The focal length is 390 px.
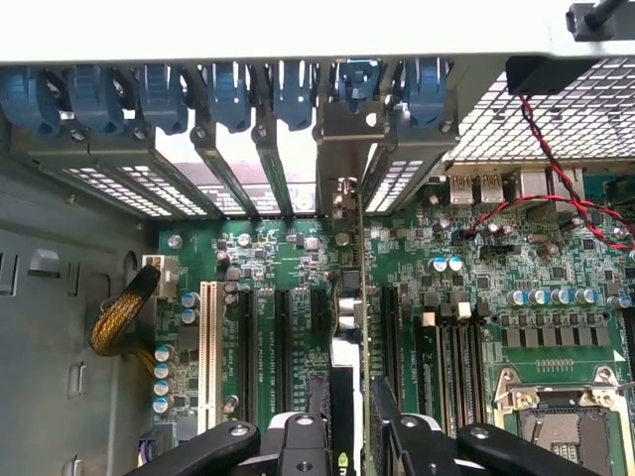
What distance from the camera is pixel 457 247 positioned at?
0.234 meters

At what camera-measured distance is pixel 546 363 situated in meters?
0.223

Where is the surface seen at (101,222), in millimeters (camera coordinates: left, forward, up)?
(104, 187, 10)

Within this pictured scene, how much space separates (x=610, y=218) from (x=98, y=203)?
289mm

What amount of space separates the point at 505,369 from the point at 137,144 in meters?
0.219

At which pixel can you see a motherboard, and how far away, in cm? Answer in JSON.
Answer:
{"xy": [269, 258], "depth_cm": 23.3}

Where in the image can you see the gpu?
(348, 279)

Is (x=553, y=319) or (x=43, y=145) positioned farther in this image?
(x=553, y=319)

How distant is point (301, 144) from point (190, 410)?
165 mm

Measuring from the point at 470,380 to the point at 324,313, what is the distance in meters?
0.091

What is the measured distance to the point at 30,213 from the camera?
14.0 cm

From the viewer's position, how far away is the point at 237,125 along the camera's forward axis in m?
0.123

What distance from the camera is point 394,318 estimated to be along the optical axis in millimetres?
223

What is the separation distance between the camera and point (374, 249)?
0.234 meters

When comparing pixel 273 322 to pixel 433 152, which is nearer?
pixel 433 152

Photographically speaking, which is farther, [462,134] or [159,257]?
[159,257]

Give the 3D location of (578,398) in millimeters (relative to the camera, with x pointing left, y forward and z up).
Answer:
(-149, 219, -89)

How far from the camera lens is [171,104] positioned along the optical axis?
0.387ft

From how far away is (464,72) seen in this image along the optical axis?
123mm
